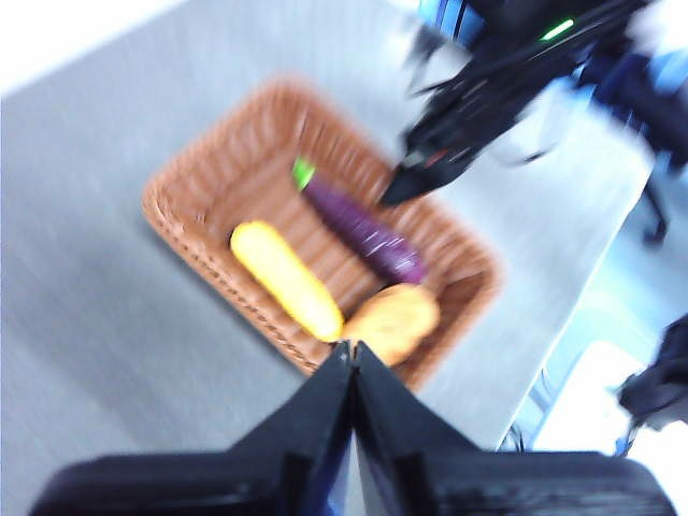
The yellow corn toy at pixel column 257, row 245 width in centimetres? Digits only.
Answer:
4.7
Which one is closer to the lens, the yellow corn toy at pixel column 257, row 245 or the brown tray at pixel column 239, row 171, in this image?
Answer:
yellow corn toy
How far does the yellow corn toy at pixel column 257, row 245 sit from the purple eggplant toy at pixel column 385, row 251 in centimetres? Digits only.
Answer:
14.6
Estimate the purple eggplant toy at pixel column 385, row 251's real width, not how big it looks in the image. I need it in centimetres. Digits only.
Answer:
4.4
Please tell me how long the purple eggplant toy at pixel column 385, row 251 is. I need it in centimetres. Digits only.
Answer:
21.9
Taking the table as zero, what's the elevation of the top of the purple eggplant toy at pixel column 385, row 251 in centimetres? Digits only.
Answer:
5.0
